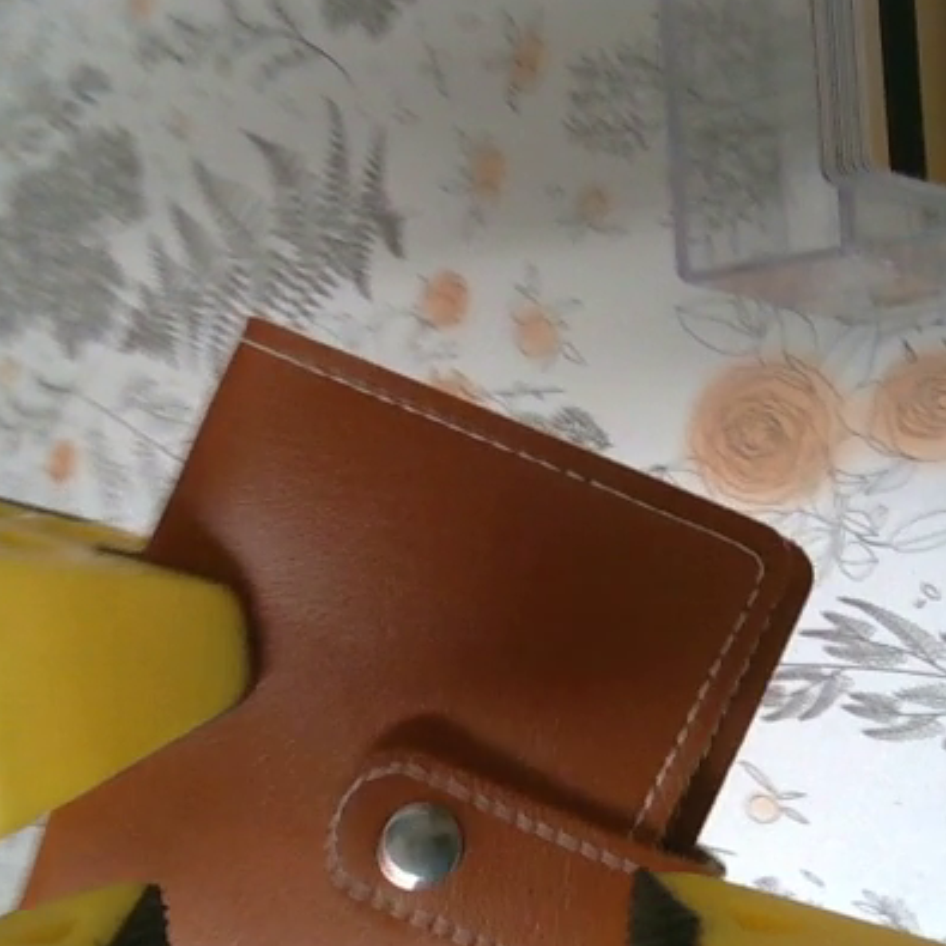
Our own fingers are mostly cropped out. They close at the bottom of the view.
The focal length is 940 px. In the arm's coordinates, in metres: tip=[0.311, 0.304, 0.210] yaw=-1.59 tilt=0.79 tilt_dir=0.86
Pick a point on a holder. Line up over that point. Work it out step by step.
Holder: at (477, 638)
Where the gripper would land: (520, 863)
Gap right in the image: about -0.006 m
Gap up in the image: about 0.027 m
Image right, in the arm's axes = (cos(yaw), sin(yaw)) = (cos(-1.59), sin(-1.59)) = (-0.019, -1.000)
Image up, in the arm's axes = (-sin(yaw), cos(yaw)) = (1.000, -0.019)
Move = gap right * image right + gap up * image up = -0.006 * (-0.019, -1.000) + 0.027 * (1.000, -0.019) = (0.027, 0.005) m
Goal = tip + move = (0.311, 0.304) + (0.027, 0.005) = (0.338, 0.309) m
Length of the move = sqrt(0.027^2 + 0.005^2) = 0.027 m
Already lined up (within 0.02 m)? 0.027 >= 0.02, so no
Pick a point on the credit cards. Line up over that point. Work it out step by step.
Credit cards: at (920, 99)
Where the gripper would land: (520, 863)
Gap right in the image: about 0.030 m
Gap up in the image: about 0.133 m
Image right, in the arm's axes = (cos(yaw), sin(yaw)) = (cos(-1.59), sin(-1.59)) = (-0.019, -1.000)
Image up, in the arm's axes = (-sin(yaw), cos(yaw)) = (1.000, -0.019)
Move = gap right * image right + gap up * image up = 0.030 * (-0.019, -1.000) + 0.133 * (1.000, -0.019) = (0.132, -0.033) m
Goal = tip + move = (0.311, 0.304) + (0.132, -0.033) = (0.443, 0.271) m
Length of the move = sqrt(0.132^2 + (-0.033)^2) = 0.136 m
Already lined up (within 0.02 m)? 0.136 >= 0.02, so no
